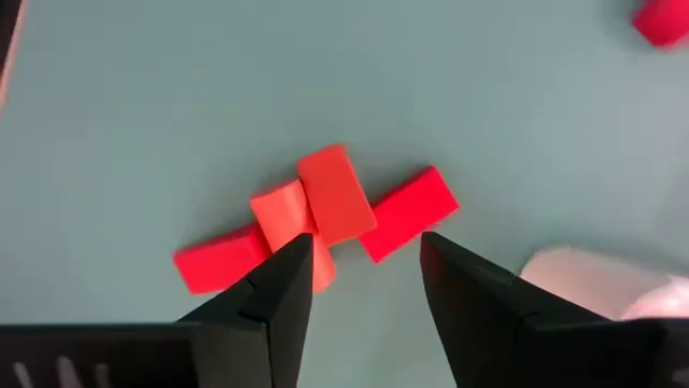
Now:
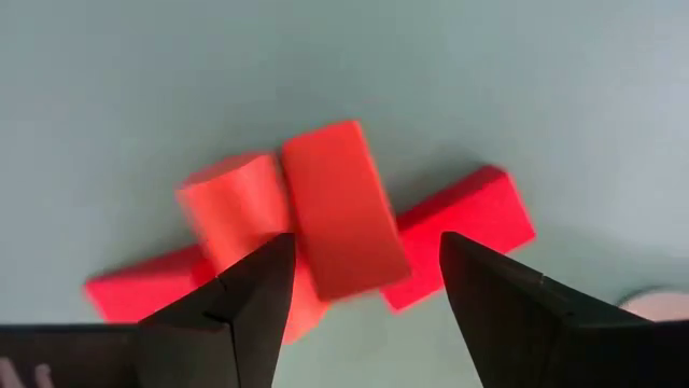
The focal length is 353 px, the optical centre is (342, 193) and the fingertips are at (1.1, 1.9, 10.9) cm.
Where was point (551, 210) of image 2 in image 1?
[471, 194]
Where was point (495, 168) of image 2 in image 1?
[431, 167]
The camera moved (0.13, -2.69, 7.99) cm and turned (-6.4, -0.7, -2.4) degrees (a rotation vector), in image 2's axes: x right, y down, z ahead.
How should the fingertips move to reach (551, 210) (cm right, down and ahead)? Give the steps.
Match in image 1: (471, 194)
Lens distortion: small
Without the rotation = (471, 194) rotated by (6.4, 0.7, 2.4) degrees = (477, 160)
Parallax in x = 477 - 551 = -74 px
Pixels from centre = 477 - 342 = 135 px
Depth = (focal length * move right - pixels from centre * move ahead) / parallax = (353 * 0.13 - 135 * 7.99) / (-74) = (45.89 - 1078.65) / (-74) = -1032.76 / (-74) = 14.0 cm
Right of the camera: about 8.5 cm
Down from the camera: about 0.7 cm
Offset = (right, down, depth) - fingertips = (8.5, 0.7, 14.0) - (1.1, 1.9, 10.9) = (7.4, -1.2, 3.1) cm
Between the fingers? no
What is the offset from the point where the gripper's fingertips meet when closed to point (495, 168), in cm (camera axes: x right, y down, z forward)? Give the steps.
Match in image 1: (431, 167)
Lens distortion: small
Without the rotation = (431, 167) rotated by (6.4, 0.7, 2.4) degrees = (439, 131)
Parallax in x = 439 - 495 = -56 px
Pixels from centre = 439 - 342 = 97 px
Depth = (focal length * move right - pixels from centre * move ahead) / parallax = (353 * 0.13 - 97 * 7.99) / (-56) = (45.89 - 775.03) / (-56) = -729.14 / (-56) = 13.0 cm
Right of the camera = (x - centre x) * depth / focal length = (495 - 342) * 13.0 / 353 = 5.6 cm
Down from the camera = (y - centre y) * depth / focal length = (168 - 193) * 13.0 / 353 = -0.9 cm
Offset = (right, down, depth) - fingertips = (5.6, -0.9, 13.0) - (1.1, 1.9, 10.9) = (4.5, -2.8, 2.1) cm
Between the fingers? no
